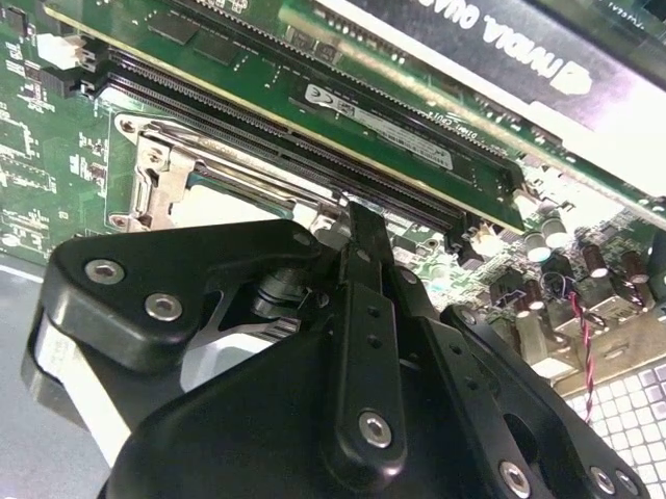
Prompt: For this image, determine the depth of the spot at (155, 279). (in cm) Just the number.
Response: 7.5

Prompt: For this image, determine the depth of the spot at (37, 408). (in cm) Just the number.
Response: 18.9

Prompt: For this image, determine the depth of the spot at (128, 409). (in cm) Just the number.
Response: 6.3

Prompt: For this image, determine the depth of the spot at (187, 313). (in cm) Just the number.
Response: 7.2

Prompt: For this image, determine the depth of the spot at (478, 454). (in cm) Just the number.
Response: 6.4

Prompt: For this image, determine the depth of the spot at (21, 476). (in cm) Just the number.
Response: 17.3

